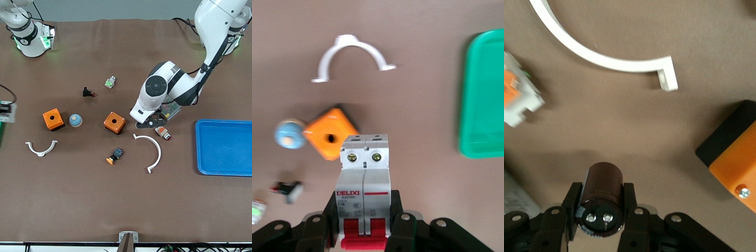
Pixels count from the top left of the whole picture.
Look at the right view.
**Is the capacitor at (x=601, y=199) small enough across to fit a 0.049 m opening?
A) No
B) Yes**
B)

**Roughly how long would you say the capacitor at (x=601, y=199) is?
A) 0.082 m
B) 0.129 m
C) 0.052 m
D) 0.202 m**
C)

